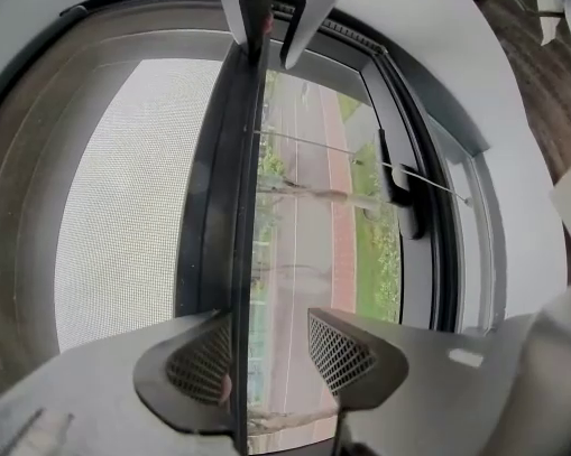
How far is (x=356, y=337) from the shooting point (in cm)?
6.9

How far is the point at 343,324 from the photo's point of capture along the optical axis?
0.082 meters

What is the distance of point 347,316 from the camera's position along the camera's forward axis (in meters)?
0.091

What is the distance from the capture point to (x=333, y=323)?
3.39 inches

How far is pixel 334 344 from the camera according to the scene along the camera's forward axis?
81mm

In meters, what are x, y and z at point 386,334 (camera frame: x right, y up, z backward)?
(0.047, -0.048, -0.065)

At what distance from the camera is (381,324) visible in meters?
0.075

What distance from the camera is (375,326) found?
7.4 cm

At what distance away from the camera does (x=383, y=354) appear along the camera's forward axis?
0.055 meters

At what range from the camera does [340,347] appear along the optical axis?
0.077 metres
